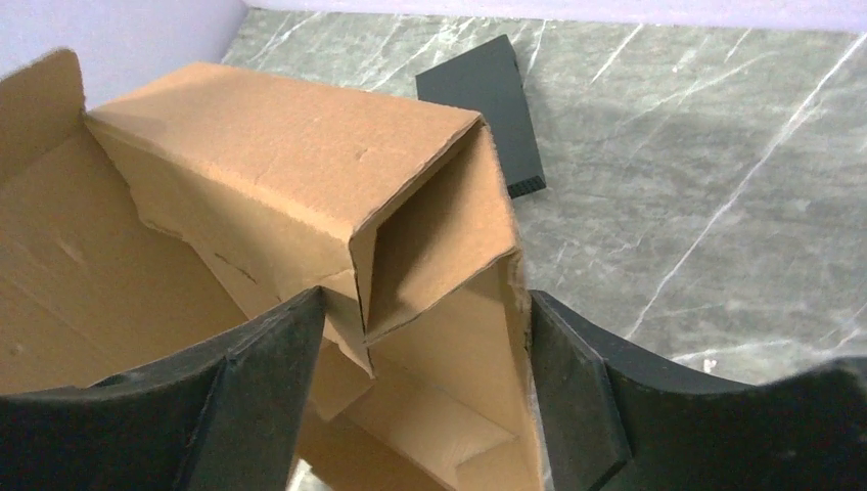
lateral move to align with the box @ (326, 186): 3 centimetres to the left
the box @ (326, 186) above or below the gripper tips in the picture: above
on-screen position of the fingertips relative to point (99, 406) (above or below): above
